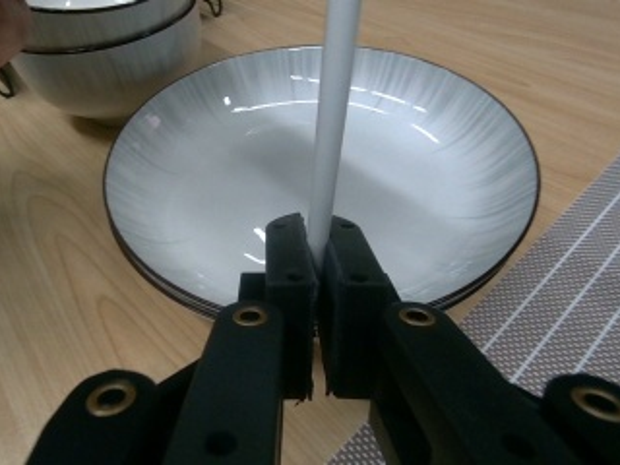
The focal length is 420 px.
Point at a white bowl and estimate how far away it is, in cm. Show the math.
Location: (97, 82)
Opposite edges: (41, 96), (198, 48)
Span in pixels = √((198 − 41)² + (96 − 48)²) = 164 px
True span ≈ 9.4 cm
Distance = focal length × true span / span in pixels = 420 × 9.4 / 164 = 24.1 cm
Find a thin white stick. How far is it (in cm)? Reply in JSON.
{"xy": [345, 33], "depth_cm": 7.1}
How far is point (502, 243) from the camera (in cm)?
14.4
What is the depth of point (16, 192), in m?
0.235
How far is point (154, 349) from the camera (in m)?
0.165
